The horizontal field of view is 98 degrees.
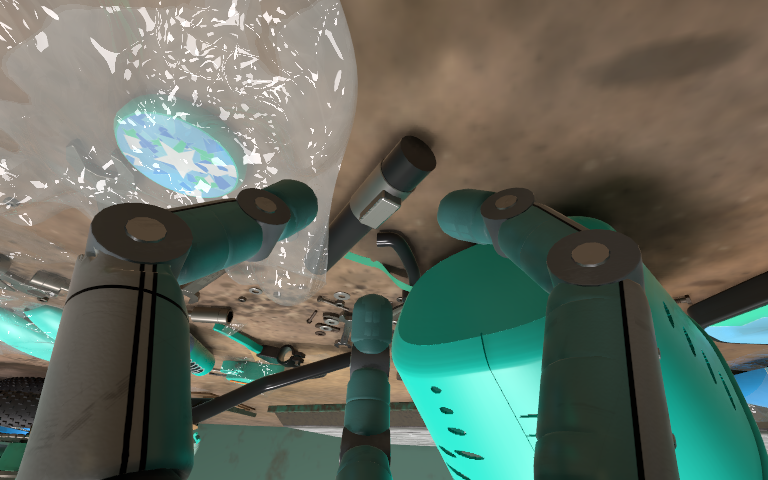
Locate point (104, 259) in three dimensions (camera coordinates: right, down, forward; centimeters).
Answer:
(-5.1, 0.4, 6.2)

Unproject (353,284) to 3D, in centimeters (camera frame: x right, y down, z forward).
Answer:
(-3.2, 4.7, 35.8)

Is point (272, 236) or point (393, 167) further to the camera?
point (393, 167)

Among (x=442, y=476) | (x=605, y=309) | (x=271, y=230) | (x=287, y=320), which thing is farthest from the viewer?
(x=442, y=476)

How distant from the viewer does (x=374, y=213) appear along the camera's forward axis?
0.207 meters

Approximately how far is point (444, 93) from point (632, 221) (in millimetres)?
179

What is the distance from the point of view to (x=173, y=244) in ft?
0.234

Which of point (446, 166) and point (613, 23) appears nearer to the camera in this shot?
point (613, 23)

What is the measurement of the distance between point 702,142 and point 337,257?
0.782 ft

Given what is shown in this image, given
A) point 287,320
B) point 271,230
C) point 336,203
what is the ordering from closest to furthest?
point 271,230
point 336,203
point 287,320

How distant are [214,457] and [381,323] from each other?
2.123 m

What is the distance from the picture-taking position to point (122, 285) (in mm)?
59

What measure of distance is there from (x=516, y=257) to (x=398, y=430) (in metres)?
1.120

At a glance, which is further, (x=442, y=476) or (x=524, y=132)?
(x=442, y=476)

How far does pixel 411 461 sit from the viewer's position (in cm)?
150.2

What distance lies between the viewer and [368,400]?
0.424 feet

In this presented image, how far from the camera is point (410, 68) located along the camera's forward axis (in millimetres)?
164

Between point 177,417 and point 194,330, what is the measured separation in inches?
21.55

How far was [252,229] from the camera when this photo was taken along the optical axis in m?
0.091

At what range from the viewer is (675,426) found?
0.160 m

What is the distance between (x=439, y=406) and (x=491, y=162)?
0.510ft

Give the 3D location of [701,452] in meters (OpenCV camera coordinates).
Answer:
(0.151, 0.101, 0.161)

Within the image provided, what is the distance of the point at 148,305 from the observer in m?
0.059
